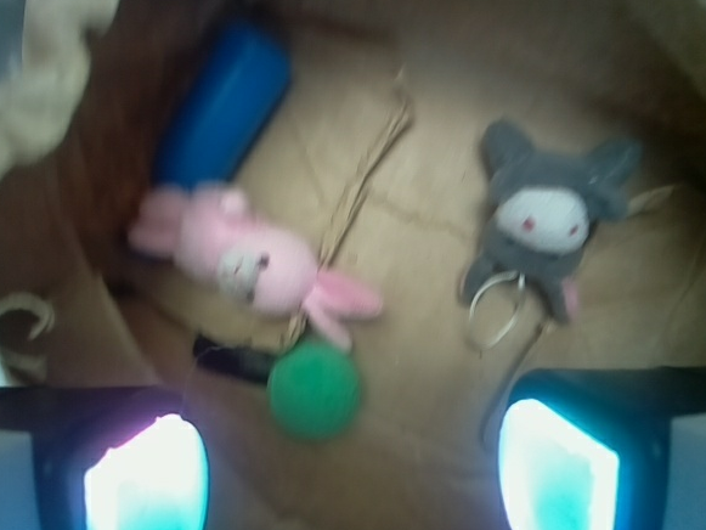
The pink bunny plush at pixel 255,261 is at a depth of 5.8 in.
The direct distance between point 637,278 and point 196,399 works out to 7.8 in.
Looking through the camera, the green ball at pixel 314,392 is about 6.5 in away.
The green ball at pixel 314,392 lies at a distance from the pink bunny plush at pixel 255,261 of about 2.3 in.
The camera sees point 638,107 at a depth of 6.3 in.
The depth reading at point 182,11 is 5.9 in.
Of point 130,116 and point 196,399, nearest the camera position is point 130,116.
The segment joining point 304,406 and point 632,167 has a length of 6.3 in.
